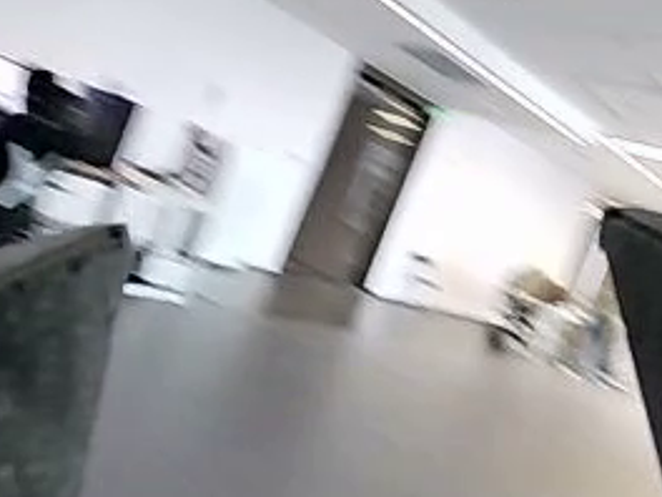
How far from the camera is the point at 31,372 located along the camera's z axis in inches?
2.93

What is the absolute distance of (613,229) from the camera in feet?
0.306

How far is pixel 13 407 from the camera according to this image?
2.81 inches

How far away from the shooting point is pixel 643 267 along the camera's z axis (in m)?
0.086

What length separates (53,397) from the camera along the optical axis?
8.0cm

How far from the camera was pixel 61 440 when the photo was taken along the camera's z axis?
8.3cm
